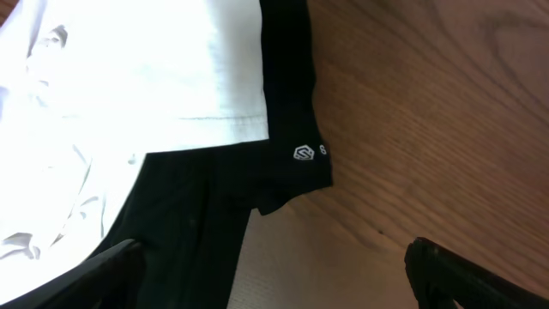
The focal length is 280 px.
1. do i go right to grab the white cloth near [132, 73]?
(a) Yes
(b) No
b
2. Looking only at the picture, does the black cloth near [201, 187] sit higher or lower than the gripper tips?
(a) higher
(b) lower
a
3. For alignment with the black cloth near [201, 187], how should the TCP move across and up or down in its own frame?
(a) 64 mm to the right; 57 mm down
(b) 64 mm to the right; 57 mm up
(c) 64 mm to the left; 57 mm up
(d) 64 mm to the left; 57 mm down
d
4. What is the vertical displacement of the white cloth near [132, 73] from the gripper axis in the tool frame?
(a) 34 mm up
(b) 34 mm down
a
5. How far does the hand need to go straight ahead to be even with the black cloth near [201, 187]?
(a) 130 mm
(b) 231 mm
a
